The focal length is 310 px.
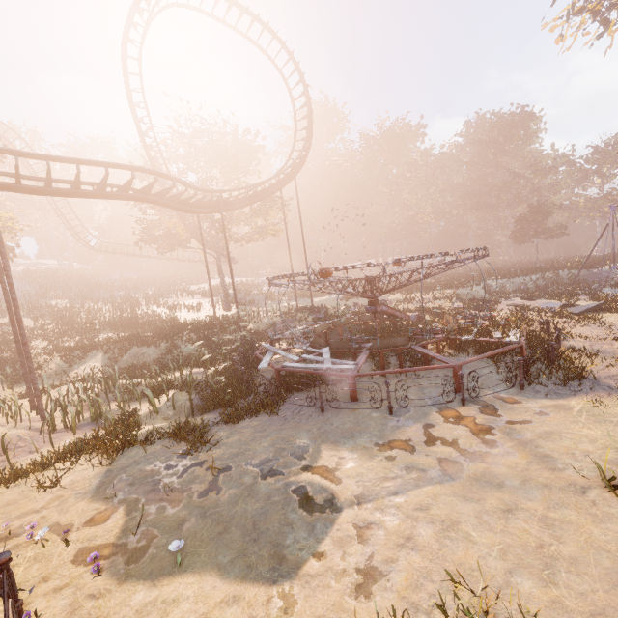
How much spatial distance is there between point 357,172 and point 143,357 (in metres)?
66.9

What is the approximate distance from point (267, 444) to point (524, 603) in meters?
5.57

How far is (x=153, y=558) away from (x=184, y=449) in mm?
3381

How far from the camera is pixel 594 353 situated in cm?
989

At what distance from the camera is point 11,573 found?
4.10 metres

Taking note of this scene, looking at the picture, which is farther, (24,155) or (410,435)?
(24,155)

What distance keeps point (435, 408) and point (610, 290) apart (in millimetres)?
24280

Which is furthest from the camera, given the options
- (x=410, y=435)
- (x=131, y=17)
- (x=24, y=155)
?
(x=131, y=17)

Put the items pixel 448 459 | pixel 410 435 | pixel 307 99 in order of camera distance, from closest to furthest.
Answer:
pixel 448 459, pixel 410 435, pixel 307 99

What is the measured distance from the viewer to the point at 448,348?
43.0 ft

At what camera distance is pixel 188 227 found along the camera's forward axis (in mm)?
28953

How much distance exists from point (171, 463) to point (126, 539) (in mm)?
2207

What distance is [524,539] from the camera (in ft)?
14.3

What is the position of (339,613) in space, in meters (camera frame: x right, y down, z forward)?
(0.37, 3.70, 3.75)

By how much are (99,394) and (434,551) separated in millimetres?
14951

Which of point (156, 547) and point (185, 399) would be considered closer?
point (156, 547)

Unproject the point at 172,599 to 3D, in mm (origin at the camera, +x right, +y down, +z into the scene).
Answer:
(-1857, 3943, 4199)

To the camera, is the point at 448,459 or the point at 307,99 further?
the point at 307,99

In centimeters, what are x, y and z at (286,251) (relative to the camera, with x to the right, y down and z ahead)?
(-554, -1404, 7550)

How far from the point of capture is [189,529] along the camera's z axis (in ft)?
17.8

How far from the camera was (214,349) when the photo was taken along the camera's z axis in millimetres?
20484

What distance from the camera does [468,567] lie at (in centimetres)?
406

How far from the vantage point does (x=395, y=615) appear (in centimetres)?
336
